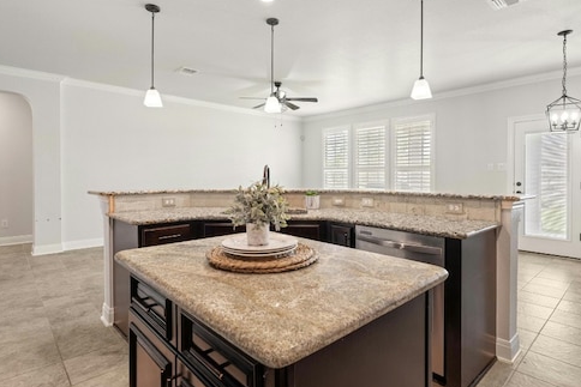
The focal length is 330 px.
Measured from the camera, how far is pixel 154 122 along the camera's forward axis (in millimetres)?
6230

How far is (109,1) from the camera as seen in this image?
2827mm

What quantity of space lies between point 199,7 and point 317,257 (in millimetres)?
2619

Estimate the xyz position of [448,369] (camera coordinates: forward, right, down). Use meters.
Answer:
(1.94, 0.93, 1.03)

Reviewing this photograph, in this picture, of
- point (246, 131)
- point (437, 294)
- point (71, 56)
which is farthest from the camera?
point (246, 131)

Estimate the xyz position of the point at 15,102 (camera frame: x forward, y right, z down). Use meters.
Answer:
(5.85, -4.80, -1.61)

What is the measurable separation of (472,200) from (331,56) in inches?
105

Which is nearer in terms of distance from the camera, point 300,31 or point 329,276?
point 329,276

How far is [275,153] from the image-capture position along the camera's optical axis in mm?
8232

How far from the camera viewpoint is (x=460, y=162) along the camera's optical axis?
571 centimetres

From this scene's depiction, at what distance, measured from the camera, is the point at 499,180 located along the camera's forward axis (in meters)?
5.22

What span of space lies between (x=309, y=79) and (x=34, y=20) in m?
3.39

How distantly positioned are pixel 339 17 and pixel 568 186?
412cm

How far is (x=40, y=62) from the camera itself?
4.52m

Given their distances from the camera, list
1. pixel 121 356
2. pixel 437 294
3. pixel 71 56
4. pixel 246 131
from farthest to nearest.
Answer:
pixel 246 131
pixel 71 56
pixel 121 356
pixel 437 294

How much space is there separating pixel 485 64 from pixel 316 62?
2302 millimetres

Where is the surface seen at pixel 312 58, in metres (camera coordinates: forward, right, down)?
(4.16, 0.30, -1.76)

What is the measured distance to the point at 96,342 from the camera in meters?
2.61

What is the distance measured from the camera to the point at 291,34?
3.44 m

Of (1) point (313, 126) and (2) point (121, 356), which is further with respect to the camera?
(1) point (313, 126)

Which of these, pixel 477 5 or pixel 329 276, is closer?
pixel 329 276

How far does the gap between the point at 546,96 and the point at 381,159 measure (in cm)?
304

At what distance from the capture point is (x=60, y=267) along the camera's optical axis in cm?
449
